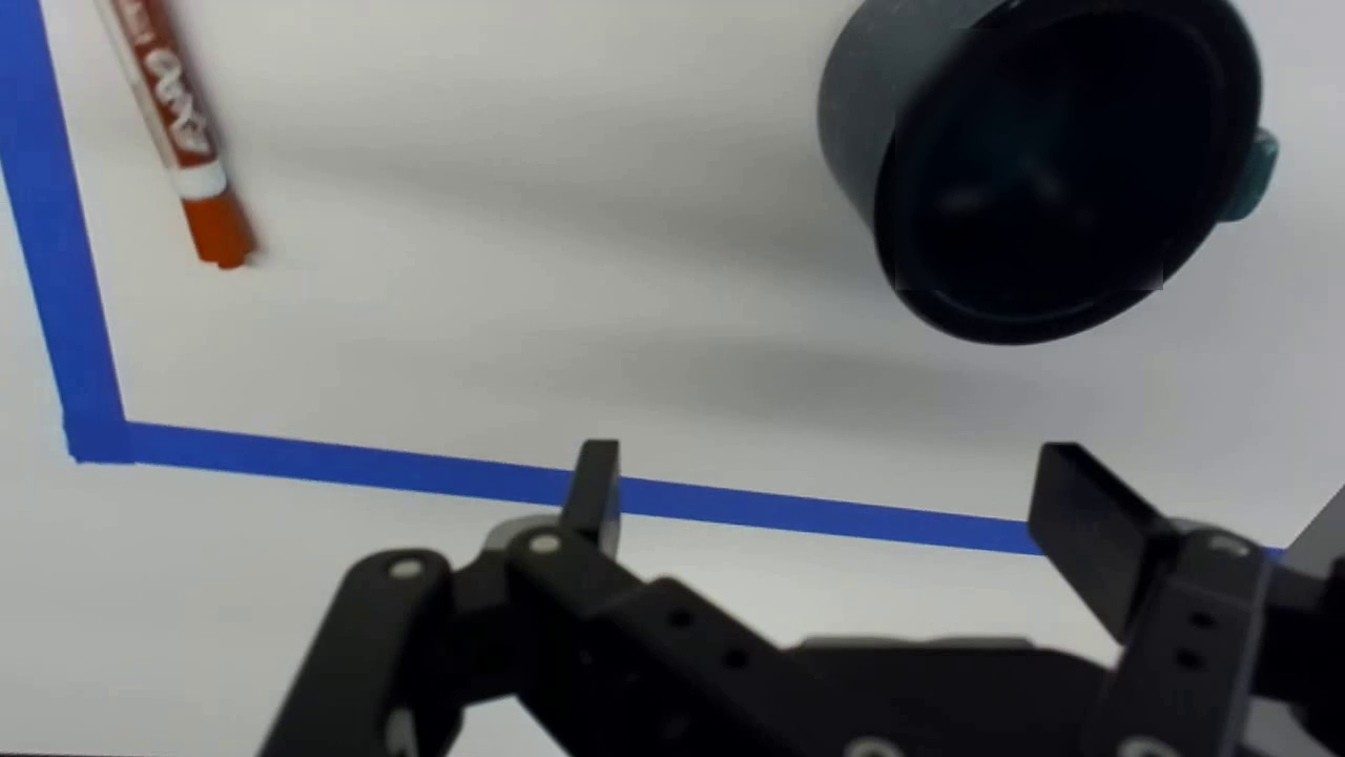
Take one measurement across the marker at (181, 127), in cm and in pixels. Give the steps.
Actual size ≈ 2.0 cm
Edges: (152, 139), (207, 118)
Size in the image = √((207 − 152)² + (139 − 118)²) = 59 px
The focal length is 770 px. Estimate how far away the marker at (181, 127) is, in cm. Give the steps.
Depth = focal length × actual size ÷ size in the image = 770 × 2.0 ÷ 59 = 26.1 cm
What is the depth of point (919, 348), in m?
0.340
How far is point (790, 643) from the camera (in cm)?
44.9
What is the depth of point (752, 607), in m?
0.429
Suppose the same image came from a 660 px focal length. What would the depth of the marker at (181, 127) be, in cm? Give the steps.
Depth = focal length × actual size ÷ size in the image = 660 × 2.0 ÷ 59 = 22.4 cm
